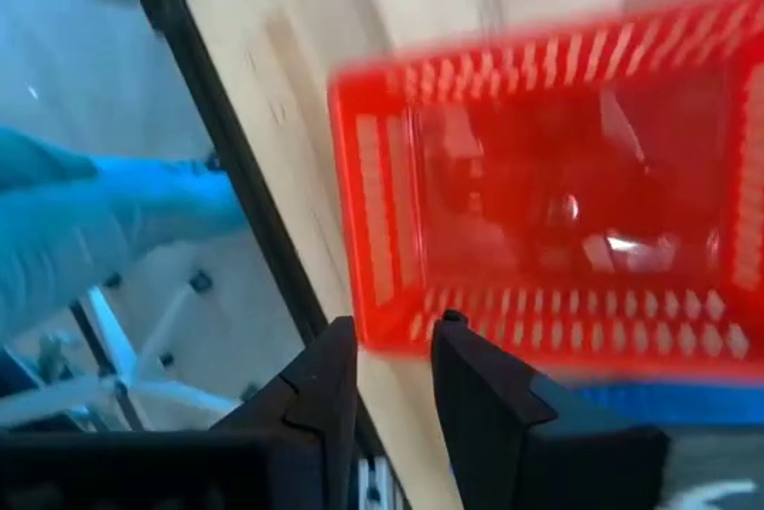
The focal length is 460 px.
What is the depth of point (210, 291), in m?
1.378
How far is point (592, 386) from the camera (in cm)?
21.7
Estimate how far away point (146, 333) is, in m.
1.534
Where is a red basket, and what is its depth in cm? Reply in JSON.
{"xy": [568, 160], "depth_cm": 19.6}
